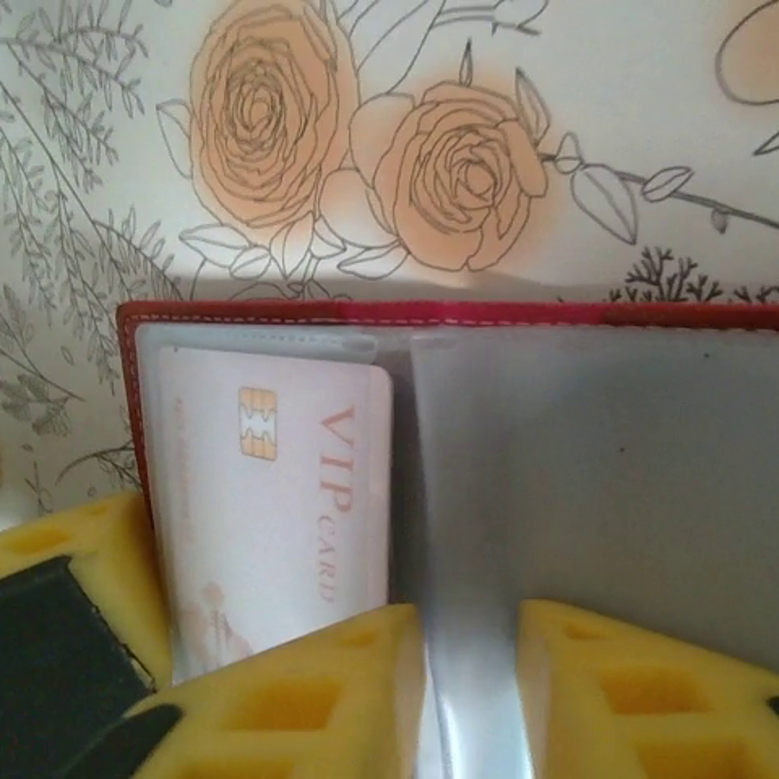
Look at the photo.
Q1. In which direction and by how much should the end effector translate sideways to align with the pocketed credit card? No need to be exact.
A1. Left 0.03 meters

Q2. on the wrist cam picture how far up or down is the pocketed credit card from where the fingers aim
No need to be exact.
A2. Up 0.01 meters

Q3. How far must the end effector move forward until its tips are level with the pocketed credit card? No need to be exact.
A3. 0.02 meters

